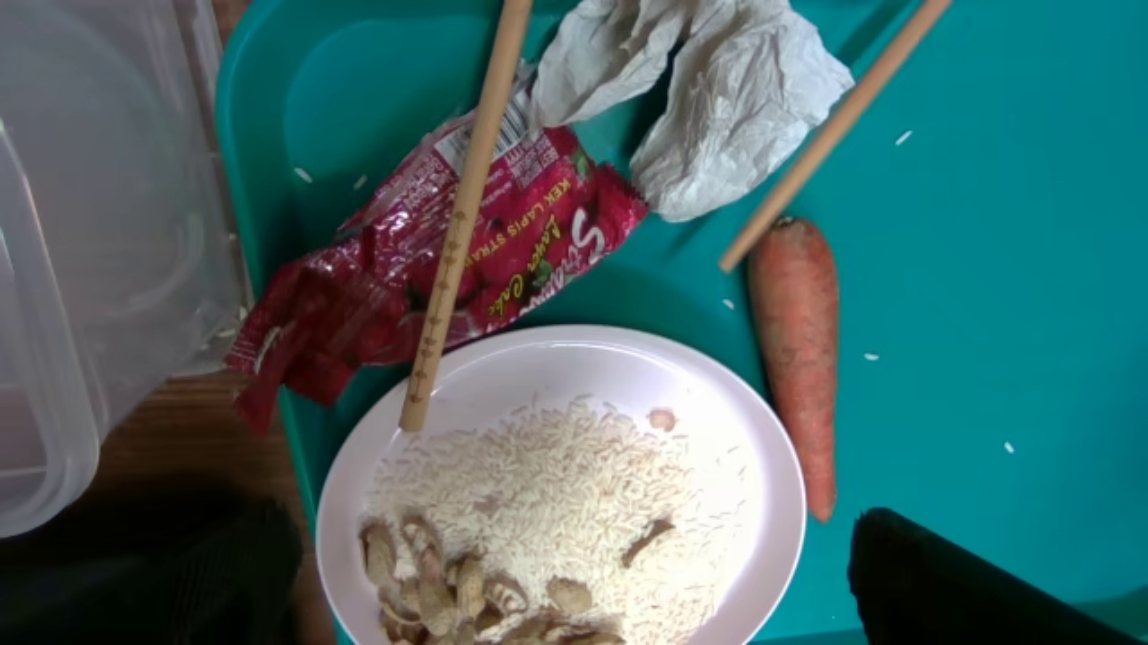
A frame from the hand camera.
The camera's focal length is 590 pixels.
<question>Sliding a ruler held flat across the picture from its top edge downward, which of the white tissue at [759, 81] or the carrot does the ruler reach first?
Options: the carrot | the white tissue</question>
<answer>the white tissue</answer>
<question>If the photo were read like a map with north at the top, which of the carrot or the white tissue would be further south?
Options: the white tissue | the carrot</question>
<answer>the carrot</answer>
